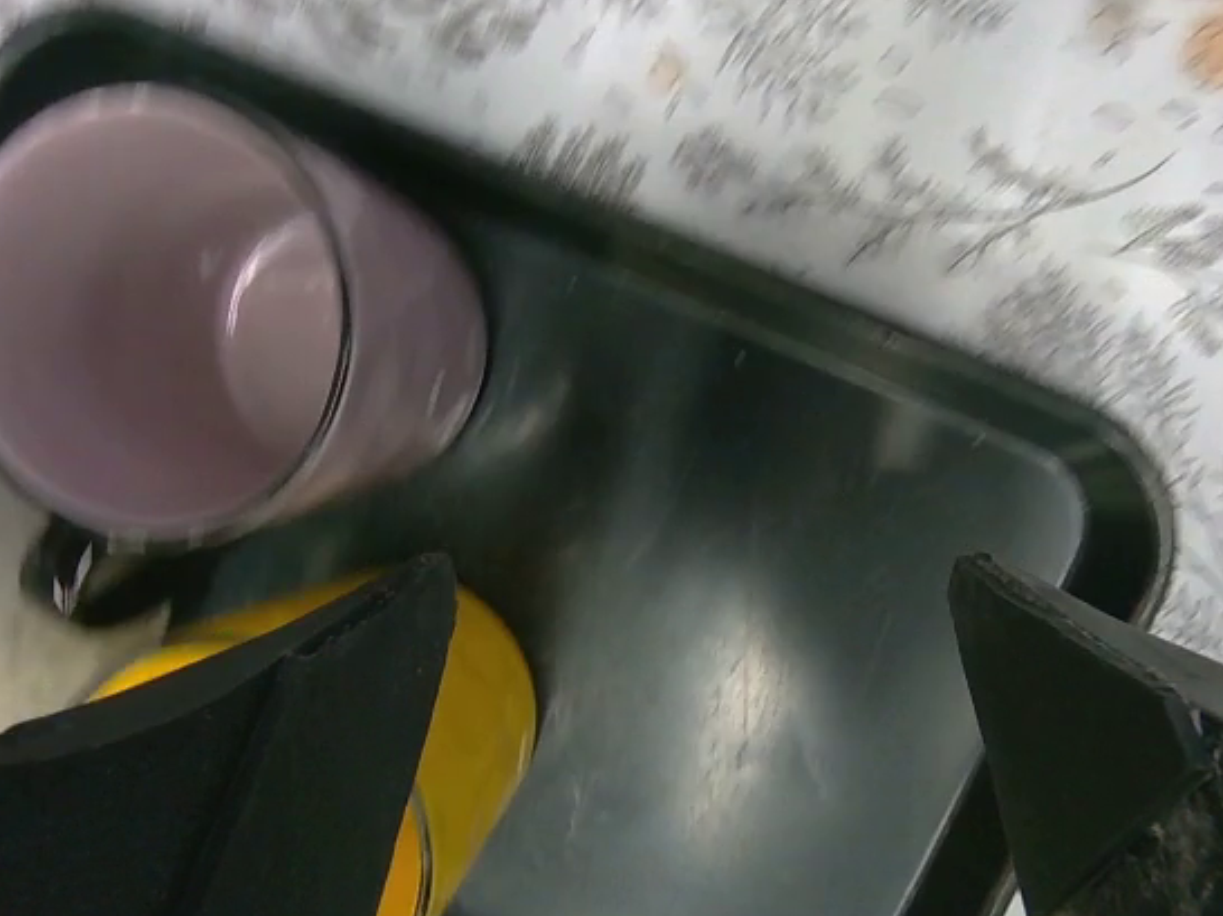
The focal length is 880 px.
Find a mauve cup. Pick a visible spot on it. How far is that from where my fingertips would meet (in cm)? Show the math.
Where the fingertips would meet: pixel (702, 576), depth ≈ 14.9 cm
Mauve cup: pixel (234, 334), depth ≈ 25.6 cm
Forward = object depth - fingertip depth = 25.6 - 14.9 = 10.7 cm
Right of the fingertips ≈ -13.8 cm
Down from the fingertips ≈ -5.8 cm
Straight-line distance = sqrt(forward^2 + right^2 + down^2) = sqrt(10.7^2 + (-13.8)^2 + (-5.8)^2) = 18.4 cm
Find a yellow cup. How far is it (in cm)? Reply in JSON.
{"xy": [482, 724], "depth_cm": 21.3}
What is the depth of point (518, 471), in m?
0.25
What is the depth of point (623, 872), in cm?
26.0
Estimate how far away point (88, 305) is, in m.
0.20
